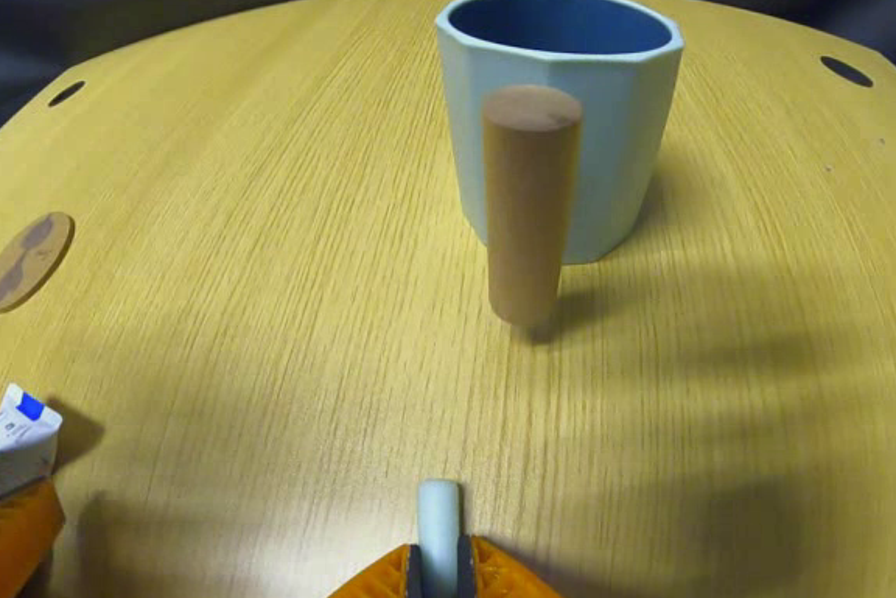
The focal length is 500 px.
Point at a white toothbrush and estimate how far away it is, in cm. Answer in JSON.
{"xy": [437, 519], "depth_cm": 14.4}
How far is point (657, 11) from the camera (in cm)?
31.7
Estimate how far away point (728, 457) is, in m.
0.148
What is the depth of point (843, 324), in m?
0.162
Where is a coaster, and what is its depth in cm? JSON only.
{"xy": [30, 259], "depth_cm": 24.3}
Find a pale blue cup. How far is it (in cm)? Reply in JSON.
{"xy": [560, 128], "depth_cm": 9.3}
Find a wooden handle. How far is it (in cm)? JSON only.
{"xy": [528, 206], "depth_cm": 11.4}
